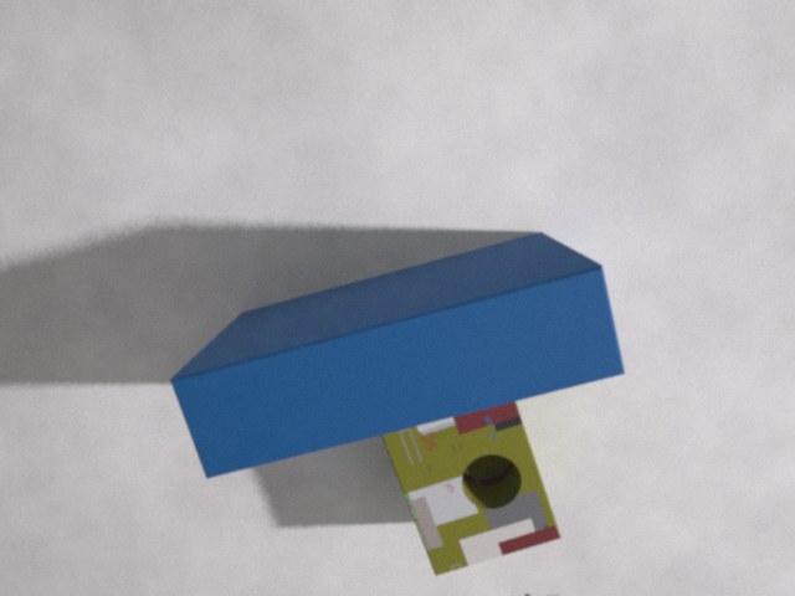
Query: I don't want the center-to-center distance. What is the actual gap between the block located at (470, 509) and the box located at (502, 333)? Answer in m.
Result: 0.006 m
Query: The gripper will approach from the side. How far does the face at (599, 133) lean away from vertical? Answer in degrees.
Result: 90 degrees
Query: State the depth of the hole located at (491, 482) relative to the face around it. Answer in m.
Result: 0.021 m
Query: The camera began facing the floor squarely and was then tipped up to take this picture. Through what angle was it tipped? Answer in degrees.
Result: 12 degrees
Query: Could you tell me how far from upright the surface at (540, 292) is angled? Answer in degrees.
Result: 89 degrees
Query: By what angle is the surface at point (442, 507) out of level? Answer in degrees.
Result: 0 degrees
